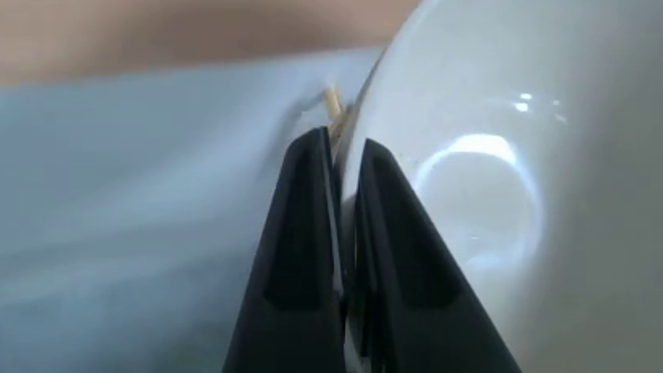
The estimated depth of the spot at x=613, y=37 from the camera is 148 mm.
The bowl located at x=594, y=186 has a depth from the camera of 171 mm.
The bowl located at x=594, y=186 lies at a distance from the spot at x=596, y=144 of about 13 mm.
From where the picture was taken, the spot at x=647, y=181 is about 166 mm away.
